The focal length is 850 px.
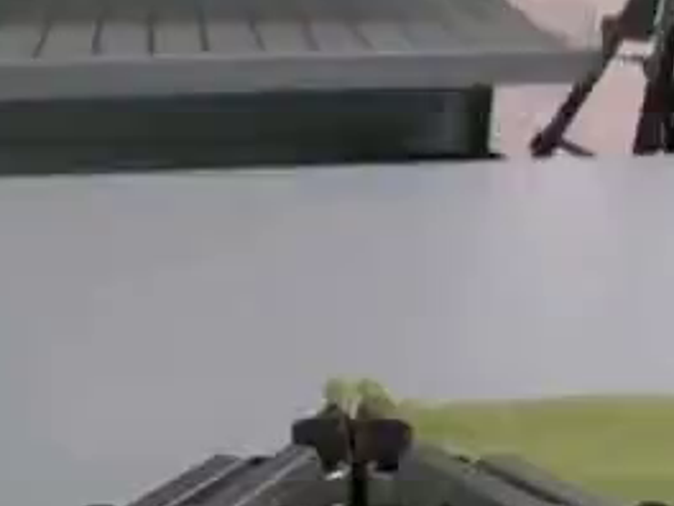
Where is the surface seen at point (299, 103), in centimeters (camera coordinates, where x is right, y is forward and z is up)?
(-5.6, 122.9, 21.9)

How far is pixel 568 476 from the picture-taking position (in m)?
0.25

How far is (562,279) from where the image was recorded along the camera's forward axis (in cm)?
35.3

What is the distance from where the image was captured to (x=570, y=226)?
398 mm

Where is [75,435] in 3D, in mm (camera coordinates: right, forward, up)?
(-79, 253, -55)

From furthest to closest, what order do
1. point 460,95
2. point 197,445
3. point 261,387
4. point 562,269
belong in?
point 460,95
point 562,269
point 261,387
point 197,445

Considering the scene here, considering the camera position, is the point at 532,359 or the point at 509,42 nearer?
the point at 532,359

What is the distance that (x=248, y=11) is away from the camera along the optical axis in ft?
3.33

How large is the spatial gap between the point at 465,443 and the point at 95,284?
0.16m

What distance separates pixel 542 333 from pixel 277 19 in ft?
2.50

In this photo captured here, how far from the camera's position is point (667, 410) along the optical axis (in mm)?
280

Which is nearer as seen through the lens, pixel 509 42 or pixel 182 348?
pixel 182 348

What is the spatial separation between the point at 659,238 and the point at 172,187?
232 millimetres

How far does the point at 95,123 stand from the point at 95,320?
0.93 m

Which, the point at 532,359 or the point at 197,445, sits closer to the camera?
the point at 197,445

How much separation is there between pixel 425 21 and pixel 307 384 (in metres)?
0.81

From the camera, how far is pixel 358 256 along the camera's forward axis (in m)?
0.36

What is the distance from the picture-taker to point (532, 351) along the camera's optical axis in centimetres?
30.7

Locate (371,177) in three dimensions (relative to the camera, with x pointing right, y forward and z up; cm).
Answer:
(1.7, 44.0, 3.9)

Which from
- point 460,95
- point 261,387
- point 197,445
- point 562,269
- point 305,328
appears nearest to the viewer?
point 197,445

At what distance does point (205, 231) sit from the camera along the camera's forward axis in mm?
375

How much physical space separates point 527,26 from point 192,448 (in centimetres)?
86.7

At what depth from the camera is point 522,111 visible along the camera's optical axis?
4.504 ft
